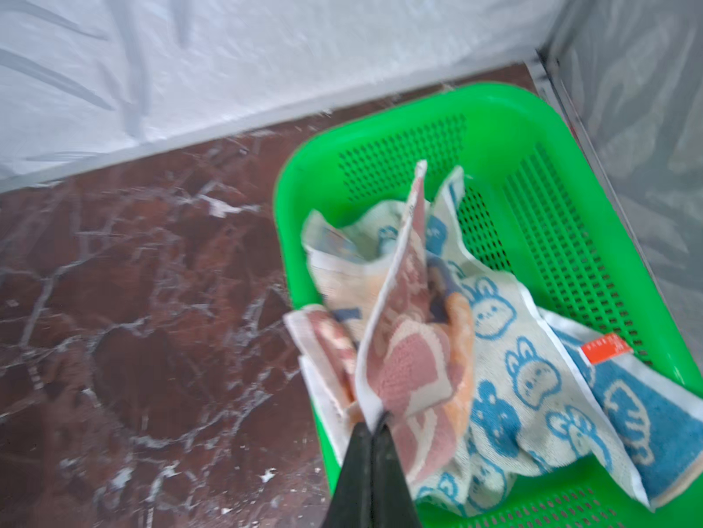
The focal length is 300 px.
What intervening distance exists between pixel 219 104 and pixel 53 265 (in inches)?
11.46

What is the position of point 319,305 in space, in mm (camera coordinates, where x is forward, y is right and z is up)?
(246, -26, -32)

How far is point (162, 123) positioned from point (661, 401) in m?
0.61

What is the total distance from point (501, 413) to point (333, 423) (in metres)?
0.16

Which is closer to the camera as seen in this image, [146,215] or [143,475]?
[143,475]

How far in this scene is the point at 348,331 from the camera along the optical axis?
0.24 metres

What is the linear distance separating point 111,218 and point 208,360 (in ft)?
0.76

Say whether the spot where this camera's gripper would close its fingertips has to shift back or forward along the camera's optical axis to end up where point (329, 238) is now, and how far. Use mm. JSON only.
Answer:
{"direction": "forward", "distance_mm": 176}

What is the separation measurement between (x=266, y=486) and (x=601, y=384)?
0.33 meters

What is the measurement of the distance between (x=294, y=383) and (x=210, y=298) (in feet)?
0.46

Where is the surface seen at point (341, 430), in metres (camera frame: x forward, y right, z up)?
(0.215, -0.007, -0.113)

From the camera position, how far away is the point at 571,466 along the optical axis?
260 millimetres

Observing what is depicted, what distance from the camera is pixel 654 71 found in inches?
11.78

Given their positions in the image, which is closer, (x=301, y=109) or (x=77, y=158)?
(x=301, y=109)

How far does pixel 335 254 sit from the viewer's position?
0.857ft

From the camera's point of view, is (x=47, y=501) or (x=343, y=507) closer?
(x=343, y=507)

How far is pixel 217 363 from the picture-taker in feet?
1.13

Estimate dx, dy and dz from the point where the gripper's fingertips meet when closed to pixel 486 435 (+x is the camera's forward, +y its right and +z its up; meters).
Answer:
(0.161, 0.115, -0.090)

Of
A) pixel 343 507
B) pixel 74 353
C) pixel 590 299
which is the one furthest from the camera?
pixel 74 353

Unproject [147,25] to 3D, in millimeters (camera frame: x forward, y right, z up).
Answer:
(328, -215, 237)

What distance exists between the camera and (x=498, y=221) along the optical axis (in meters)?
0.34

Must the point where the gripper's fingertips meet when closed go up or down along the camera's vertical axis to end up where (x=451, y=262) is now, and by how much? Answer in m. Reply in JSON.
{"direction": "up", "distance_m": 0.052}

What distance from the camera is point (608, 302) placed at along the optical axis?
0.771 feet

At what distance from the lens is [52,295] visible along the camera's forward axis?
15.48 inches

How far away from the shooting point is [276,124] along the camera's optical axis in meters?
0.42

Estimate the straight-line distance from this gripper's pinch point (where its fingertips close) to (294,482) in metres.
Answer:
0.27

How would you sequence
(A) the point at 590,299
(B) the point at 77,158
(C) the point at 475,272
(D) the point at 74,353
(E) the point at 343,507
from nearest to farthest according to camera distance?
(E) the point at 343,507 → (A) the point at 590,299 → (C) the point at 475,272 → (D) the point at 74,353 → (B) the point at 77,158
